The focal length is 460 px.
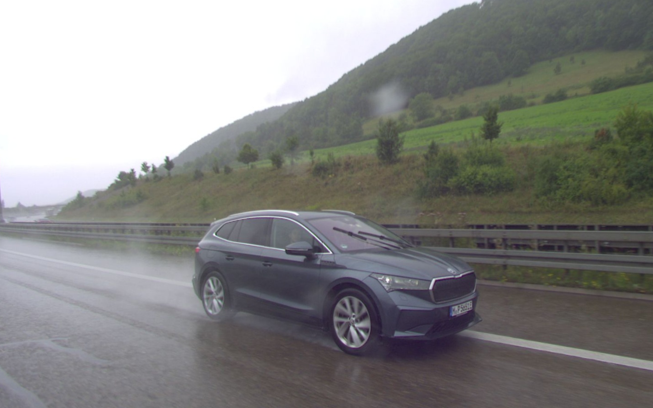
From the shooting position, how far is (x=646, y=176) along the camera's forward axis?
90.8 feet

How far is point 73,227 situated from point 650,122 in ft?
128

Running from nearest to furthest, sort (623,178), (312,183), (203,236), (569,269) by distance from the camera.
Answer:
(203,236) < (569,269) < (623,178) < (312,183)

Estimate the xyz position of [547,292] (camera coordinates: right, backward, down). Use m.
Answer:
(4.40, -8.81, 1.72)

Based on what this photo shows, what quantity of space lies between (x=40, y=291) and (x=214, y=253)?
19.1ft

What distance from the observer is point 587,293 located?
8257 mm

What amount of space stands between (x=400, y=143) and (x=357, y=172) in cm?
644

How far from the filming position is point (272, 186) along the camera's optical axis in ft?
220

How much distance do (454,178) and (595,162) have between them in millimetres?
11370

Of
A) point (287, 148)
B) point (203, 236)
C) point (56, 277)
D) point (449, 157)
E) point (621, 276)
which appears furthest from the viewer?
point (287, 148)

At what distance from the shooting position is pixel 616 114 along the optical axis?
3197cm

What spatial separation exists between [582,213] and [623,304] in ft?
78.2

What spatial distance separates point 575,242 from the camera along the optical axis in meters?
10.5

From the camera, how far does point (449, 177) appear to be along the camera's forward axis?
39.6m

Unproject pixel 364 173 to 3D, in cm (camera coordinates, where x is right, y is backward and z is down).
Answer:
(456, -5404, -351)

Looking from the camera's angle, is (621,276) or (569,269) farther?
(569,269)

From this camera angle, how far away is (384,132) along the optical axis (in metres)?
54.0

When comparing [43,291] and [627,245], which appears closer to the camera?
[627,245]

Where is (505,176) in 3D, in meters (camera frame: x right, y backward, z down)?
(14.15, -35.20, -2.07)

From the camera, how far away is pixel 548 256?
29.1ft

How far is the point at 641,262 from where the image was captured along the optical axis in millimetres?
7748

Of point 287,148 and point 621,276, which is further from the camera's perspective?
point 287,148

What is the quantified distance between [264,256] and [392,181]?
140 ft
